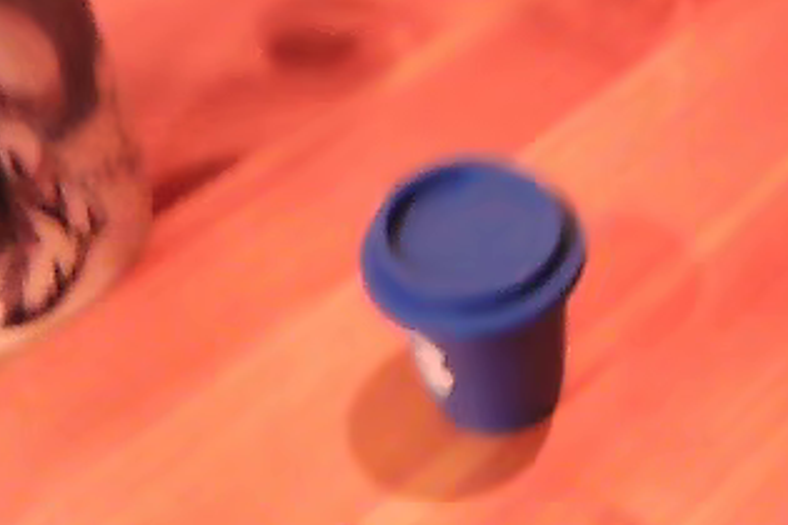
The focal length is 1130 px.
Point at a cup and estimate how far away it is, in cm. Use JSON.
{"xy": [471, 246], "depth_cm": 17.6}
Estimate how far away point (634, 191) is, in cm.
24.0
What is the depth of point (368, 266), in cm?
17.6
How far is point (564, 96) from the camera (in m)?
0.262
